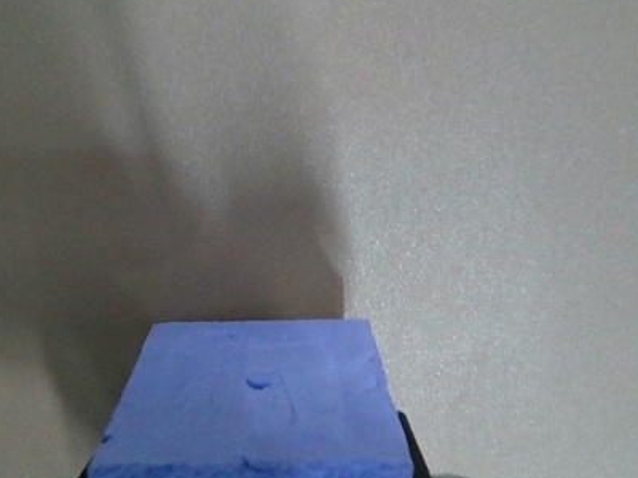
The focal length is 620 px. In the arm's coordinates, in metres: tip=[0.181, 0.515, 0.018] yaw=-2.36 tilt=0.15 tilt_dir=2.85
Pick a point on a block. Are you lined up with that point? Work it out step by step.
Block: at (252, 467)
Going straight down, the gripper lands at: (261, 390)
Error right in the image: about -0.002 m
Error up in the image: about 0.028 m, after correcting for the viewing angle (in raw pixels, the point is below the landing spot)
Image right, in the arm's axes = (cos(yaw), sin(yaw)) = (cos(-2.36), sin(-2.36)) = (-0.710, -0.704)
Image up, in the arm's axes = (-sin(yaw), cos(yaw)) = (0.704, -0.710)
Move = error right * image right + error up * image up = -0.002 * (-0.710, -0.704) + 0.028 * (0.704, -0.710) = (0.021, -0.018) m
Target = tip + move = (0.181, 0.515) + (0.021, -0.018) = (0.202, 0.497) m
Length of the move = sqrt(0.021^2 + (-0.018)^2) = 0.028 m
Lined up (within 0.02 m)? 0.028 >= 0.02, so no
